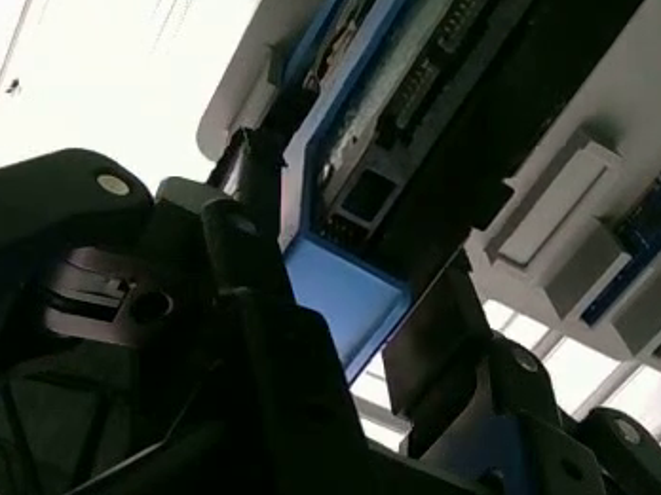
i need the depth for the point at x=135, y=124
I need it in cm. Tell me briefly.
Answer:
The distance between the lens and the point at x=135, y=124 is 27.4 cm.
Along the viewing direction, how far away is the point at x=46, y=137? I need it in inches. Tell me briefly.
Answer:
The point at x=46, y=137 sits 10.8 in from the camera.
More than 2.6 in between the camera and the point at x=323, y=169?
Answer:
Yes
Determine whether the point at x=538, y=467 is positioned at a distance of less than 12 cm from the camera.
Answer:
Yes
